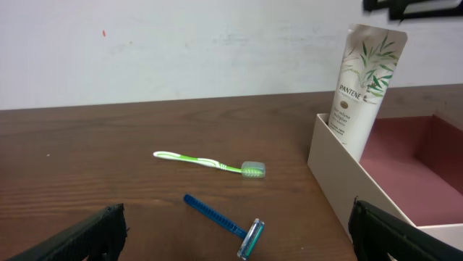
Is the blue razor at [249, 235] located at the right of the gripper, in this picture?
yes

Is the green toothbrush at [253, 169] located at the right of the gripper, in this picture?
yes

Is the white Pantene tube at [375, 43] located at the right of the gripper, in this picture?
yes

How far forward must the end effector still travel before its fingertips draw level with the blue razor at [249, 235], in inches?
4.4

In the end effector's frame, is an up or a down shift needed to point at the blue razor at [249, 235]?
down

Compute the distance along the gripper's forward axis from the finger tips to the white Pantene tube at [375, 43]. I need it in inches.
7.2

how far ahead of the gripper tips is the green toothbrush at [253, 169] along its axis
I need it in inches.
8.8

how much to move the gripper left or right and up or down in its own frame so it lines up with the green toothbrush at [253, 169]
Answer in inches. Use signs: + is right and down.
1.2, 5.4

